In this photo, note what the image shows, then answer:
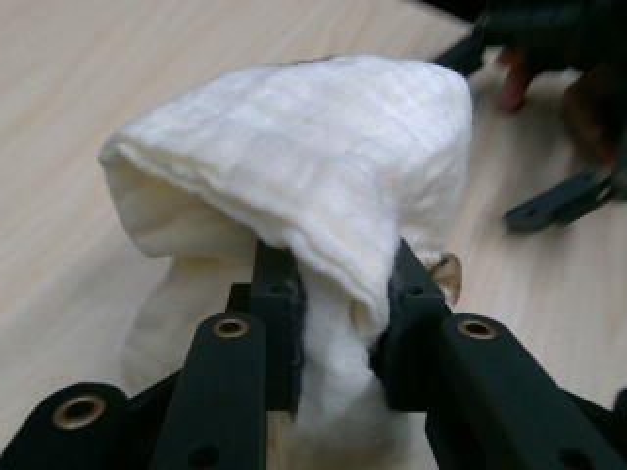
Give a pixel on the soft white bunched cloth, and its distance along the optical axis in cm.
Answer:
[316, 155], 8.6 cm

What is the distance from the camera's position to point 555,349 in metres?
0.184

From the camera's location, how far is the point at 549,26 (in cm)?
21.5

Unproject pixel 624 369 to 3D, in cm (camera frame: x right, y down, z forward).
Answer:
(13.1, 5.7, 18.6)

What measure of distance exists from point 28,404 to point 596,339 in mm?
224

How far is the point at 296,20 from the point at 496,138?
146 mm

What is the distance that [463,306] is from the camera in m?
0.186

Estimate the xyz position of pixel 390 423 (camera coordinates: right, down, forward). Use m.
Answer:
(0.015, 0.037, 0.085)

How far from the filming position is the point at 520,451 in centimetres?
4.9

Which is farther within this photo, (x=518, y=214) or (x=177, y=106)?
(x=518, y=214)

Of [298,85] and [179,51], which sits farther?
[179,51]

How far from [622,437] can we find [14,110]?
0.245 m

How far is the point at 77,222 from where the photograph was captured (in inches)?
6.70

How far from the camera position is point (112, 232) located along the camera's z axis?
0.562 ft

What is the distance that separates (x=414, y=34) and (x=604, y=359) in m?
0.226

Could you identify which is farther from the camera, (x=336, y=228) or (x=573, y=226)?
(x=573, y=226)

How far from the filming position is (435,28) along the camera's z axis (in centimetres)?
30.4

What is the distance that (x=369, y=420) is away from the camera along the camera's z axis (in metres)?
0.082
